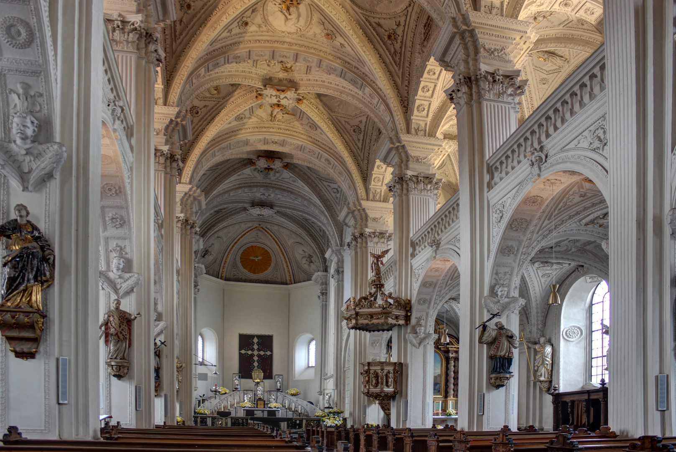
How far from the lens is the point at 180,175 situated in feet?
73.5

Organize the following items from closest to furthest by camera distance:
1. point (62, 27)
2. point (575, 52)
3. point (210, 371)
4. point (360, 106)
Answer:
point (62, 27)
point (575, 52)
point (360, 106)
point (210, 371)

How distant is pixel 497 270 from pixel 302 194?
18952 millimetres

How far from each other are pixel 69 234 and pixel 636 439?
5859mm

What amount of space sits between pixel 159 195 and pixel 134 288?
6718mm

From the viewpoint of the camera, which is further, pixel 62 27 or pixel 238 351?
pixel 238 351

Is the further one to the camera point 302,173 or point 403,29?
point 302,173

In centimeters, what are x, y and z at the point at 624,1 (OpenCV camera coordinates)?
(338, -264, 781)

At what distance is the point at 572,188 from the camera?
36.3 ft

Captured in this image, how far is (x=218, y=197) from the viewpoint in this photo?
1179 inches

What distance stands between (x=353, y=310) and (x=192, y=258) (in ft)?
27.9

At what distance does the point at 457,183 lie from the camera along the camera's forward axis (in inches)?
947

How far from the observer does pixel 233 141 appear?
79.5ft

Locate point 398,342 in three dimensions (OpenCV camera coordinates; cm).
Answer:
(172, 329, 1883)

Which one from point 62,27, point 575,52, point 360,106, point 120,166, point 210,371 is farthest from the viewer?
point 210,371

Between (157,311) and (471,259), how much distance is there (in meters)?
7.81

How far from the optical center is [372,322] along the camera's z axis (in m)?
18.4

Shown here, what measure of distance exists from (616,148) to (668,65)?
1086 millimetres

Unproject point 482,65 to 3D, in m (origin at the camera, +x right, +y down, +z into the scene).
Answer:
(2.91, -3.22, 13.35)

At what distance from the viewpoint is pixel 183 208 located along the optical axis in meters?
23.0

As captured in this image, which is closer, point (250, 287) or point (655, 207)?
point (655, 207)

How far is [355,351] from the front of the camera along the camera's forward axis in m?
23.2

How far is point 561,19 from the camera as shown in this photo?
15.5 metres
